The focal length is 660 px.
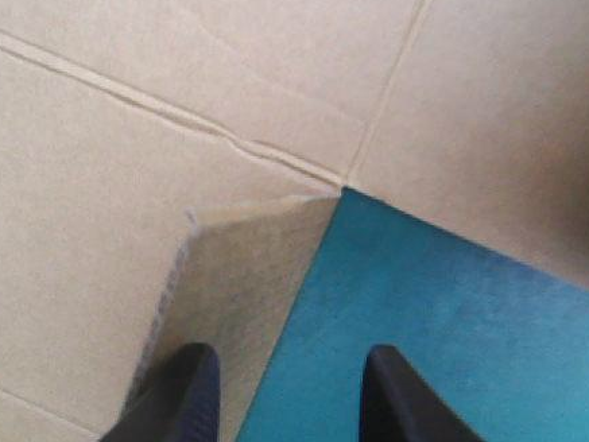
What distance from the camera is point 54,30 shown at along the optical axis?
0.605ft

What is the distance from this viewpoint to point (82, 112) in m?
0.189

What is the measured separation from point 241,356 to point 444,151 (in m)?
0.076

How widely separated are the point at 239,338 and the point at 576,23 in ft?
0.371

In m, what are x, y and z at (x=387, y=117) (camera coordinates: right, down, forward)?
(0.025, -0.028, 0.178)

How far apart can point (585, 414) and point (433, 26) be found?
0.385ft

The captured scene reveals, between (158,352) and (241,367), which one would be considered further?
(241,367)

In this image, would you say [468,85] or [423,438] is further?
[468,85]

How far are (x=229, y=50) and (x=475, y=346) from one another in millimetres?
108

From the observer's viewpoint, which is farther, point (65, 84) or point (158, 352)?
point (65, 84)

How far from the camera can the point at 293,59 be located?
0.584 ft

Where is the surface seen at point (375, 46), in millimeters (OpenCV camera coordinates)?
(21, -46, 174)

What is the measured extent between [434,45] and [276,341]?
9.5 cm

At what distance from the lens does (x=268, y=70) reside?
0.179 meters

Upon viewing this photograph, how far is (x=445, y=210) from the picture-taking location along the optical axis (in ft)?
0.599

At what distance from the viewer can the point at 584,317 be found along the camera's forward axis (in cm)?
18.7

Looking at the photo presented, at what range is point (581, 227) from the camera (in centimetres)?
17.9

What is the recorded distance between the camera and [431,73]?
0.571 ft

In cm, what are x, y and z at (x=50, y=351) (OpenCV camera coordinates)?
(-7.6, 4.1, 20.7)

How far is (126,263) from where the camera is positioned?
0.648 ft

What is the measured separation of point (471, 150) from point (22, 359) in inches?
5.88
